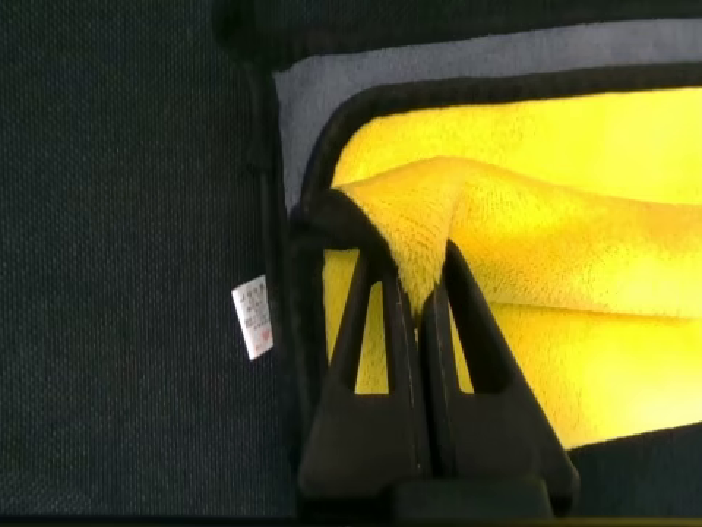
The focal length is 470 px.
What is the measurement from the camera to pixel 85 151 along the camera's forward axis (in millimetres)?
156

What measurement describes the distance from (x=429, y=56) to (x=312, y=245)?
8.2 centimetres

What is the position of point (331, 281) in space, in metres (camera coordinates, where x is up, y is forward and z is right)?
(-0.006, 0.151, -0.006)

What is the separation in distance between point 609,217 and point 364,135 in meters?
0.082

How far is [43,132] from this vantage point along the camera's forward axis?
0.154 meters

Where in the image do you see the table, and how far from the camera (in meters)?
(65, 264), 0.155 meters

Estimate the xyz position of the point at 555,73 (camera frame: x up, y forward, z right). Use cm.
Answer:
(7.1, 17.3, 7.6)

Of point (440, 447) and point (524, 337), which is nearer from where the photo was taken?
point (440, 447)

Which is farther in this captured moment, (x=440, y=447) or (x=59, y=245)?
(x=59, y=245)

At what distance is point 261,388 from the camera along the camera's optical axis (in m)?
0.164

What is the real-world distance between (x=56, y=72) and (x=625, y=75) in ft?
0.653

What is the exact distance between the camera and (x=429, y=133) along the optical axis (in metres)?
0.155

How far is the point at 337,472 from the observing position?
0.065 m

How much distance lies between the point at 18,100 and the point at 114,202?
0.144ft

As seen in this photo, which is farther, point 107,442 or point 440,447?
point 107,442

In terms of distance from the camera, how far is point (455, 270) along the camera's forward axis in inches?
4.17

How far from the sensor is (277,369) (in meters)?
0.163

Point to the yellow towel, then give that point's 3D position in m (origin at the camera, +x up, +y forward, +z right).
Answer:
[606,233], at (0.009, 0.140, 0.077)

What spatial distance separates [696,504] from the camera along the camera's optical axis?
191mm
